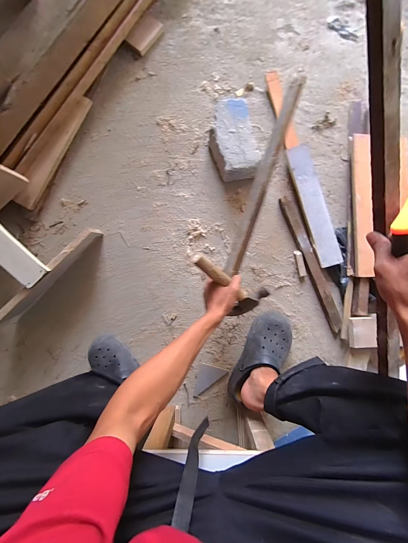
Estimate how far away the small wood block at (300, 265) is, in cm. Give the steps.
Edges: (296, 250), (303, 277)
True size across the line of sight ~ 8.4 cm
Size in the image = sqrt((303 - 296)**2 + (277 - 250)**2) = 28 px
Focal length ~ 240 px
Distance from the camera = focal length * true size / size in the image = 240 * 8.4 / 28 = 72.0 cm
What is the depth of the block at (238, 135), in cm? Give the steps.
Edges: (220, 100), (244, 180)
True size across the line of sight ~ 24.6 cm
Size in the image = sqrt((244 - 220)**2 + (180 - 100)**2) = 84 px
Distance from the camera = focal length * true size / size in the image = 240 * 24.6 / 84 = 70.3 cm
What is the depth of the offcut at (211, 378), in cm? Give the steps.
Edges: (193, 397), (227, 370)
True size across the line of sight ~ 13.0 cm
Size in the image = sqrt((227 - 193)**2 + (397 - 370)**2) = 43 px
Distance from the camera = focal length * true size / size in the image = 240 * 13.0 / 43 = 72.6 cm
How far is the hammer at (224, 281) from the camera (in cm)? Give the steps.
Edges: (193, 257), (267, 296)
True size across the line of sight ~ 19.0 cm
Size in the image = sqrt((267 - 193)**2 + (296 - 257)**2) = 84 px
Distance from the camera = focal length * true size / size in the image = 240 * 19.0 / 84 = 54.3 cm
